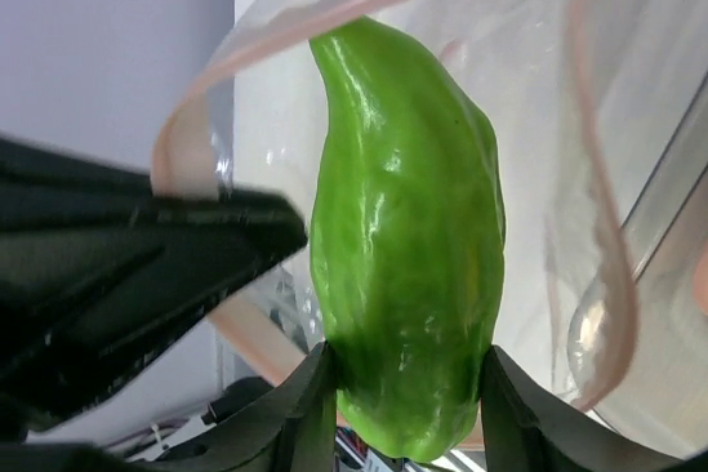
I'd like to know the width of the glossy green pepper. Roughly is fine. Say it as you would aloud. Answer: five centimetres
